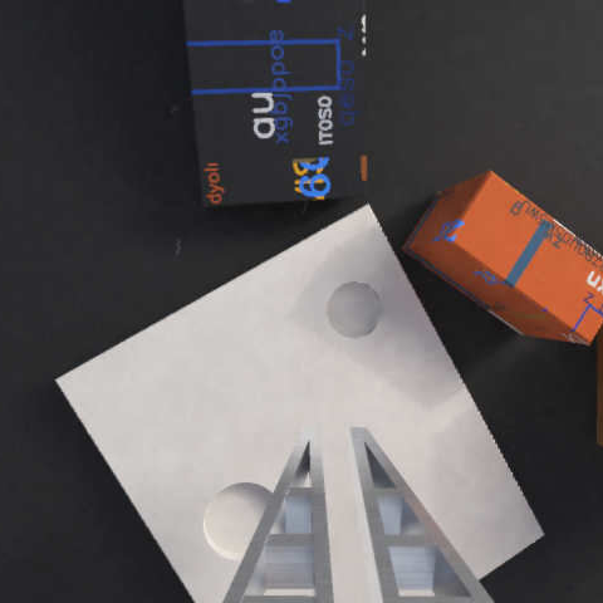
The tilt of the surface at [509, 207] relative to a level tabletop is 0 degrees.
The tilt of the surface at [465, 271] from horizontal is 90 degrees.
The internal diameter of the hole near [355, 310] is 0.020 m.
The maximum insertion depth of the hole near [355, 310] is 0.003 m.
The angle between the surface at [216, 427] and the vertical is 90 degrees.
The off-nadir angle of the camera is 10 degrees.
